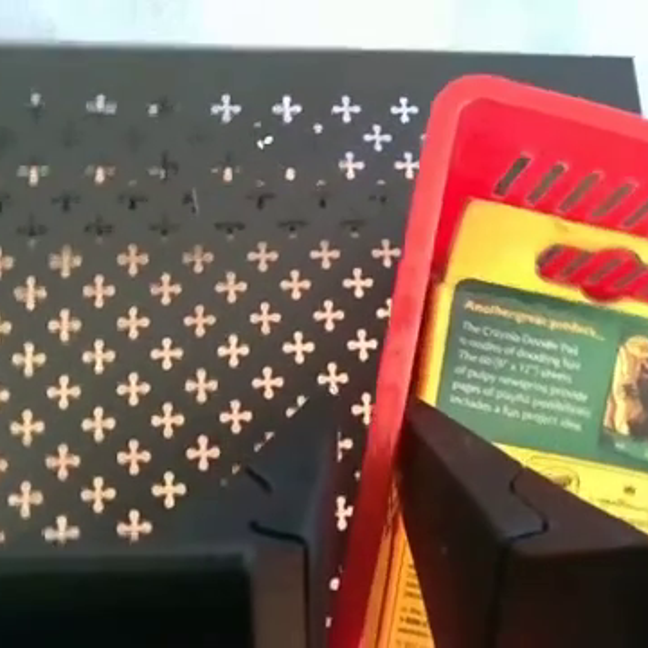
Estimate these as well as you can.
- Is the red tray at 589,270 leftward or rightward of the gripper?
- right
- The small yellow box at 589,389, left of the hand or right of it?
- right
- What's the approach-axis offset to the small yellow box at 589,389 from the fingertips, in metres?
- 0.019m
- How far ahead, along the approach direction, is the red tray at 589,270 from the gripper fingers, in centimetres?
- 2.9cm
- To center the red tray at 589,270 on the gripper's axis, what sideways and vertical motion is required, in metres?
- right 0.050m / up 0.021m
